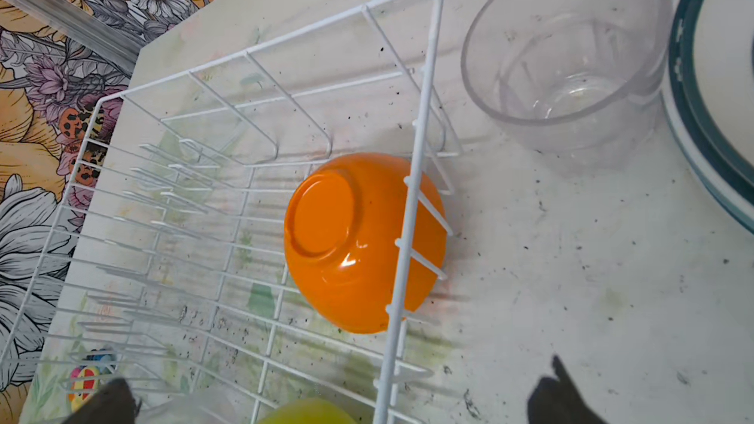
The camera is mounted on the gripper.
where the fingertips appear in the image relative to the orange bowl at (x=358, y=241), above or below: below
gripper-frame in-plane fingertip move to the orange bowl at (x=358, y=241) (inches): 0.7 to the right / 1.9 down
